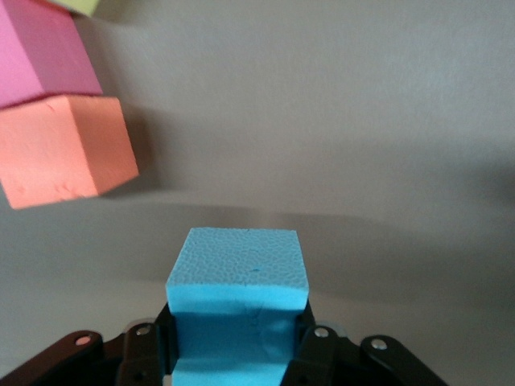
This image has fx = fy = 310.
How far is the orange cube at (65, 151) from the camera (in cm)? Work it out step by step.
Physical size ~ 6.1 cm
Edge pixels: (56, 96), (73, 199)
Size in the image = sqrt((73 - 56)**2 + (199 - 96)**2) = 104 px
Distance = focal length * physical size / size in the image = 310 * 6.1 / 104 = 18.2 cm
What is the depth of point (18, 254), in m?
0.278
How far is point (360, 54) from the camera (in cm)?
21.1
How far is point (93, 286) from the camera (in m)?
0.282
